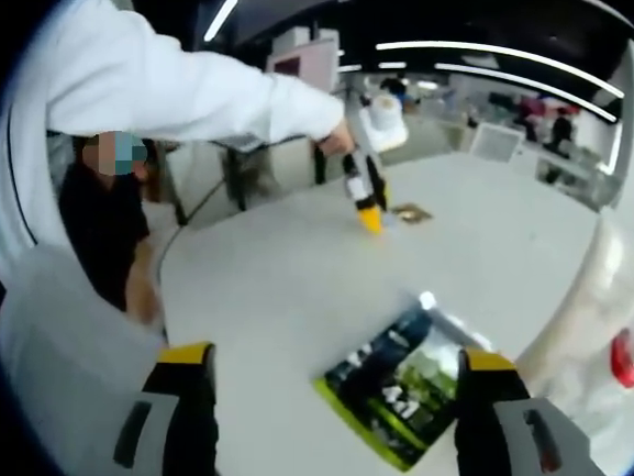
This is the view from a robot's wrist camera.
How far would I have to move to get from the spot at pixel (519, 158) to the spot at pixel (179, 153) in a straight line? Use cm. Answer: 279.6 cm
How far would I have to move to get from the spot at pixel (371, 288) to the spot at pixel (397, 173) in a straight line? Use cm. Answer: 44.1 cm
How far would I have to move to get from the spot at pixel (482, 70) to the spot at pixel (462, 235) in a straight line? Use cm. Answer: 387.9 cm
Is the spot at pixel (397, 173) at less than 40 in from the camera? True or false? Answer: True
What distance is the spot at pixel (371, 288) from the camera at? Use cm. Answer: 27.1 cm
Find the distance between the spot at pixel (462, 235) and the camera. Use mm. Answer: 344 mm
